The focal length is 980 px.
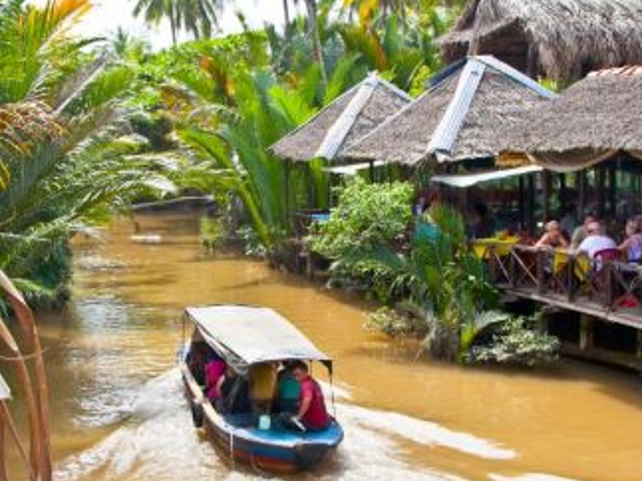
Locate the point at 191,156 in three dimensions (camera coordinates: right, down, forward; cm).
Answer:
(-384, -250, 2905)

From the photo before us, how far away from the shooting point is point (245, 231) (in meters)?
26.1

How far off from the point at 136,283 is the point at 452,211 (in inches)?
416

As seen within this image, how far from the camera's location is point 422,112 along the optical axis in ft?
58.9

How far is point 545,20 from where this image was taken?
64.1 ft

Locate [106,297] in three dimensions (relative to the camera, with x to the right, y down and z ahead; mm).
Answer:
(-4714, 1243, 21331)

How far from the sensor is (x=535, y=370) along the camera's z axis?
1349cm

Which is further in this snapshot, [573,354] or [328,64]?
[328,64]

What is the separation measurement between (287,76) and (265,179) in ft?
33.4

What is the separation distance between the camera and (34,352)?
2245 millimetres

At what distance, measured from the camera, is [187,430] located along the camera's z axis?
37.6ft

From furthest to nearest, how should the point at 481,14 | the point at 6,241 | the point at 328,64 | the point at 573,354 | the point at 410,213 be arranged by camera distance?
1. the point at 328,64
2. the point at 481,14
3. the point at 410,213
4. the point at 573,354
5. the point at 6,241

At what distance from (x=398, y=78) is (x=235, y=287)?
30.4 feet

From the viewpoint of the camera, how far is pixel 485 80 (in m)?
17.6

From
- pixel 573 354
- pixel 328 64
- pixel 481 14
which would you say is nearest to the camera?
pixel 573 354

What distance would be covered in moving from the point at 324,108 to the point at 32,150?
1140cm

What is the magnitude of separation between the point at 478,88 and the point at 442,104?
0.67m

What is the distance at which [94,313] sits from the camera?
19.4 meters

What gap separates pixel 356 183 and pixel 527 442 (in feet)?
25.1

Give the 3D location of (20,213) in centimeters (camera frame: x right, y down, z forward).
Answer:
(-374, -33, 1211)

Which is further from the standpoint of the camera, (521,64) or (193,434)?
(521,64)

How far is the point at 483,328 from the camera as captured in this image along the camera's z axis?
14.0m

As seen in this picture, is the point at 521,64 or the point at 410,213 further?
the point at 521,64
